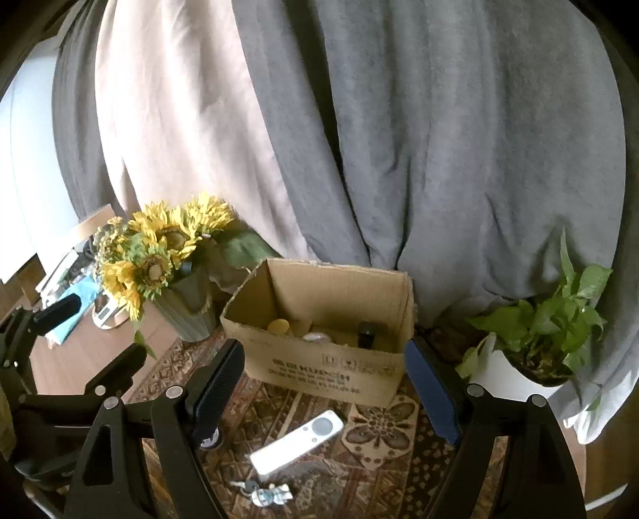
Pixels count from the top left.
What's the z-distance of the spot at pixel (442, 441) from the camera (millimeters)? 260 mm
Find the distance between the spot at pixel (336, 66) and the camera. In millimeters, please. 208 mm
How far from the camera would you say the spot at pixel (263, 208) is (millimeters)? 409 mm
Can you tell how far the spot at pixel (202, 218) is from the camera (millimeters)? 332 mm
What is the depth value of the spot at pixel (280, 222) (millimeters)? 444 mm
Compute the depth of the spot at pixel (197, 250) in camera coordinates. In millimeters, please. 384 mm
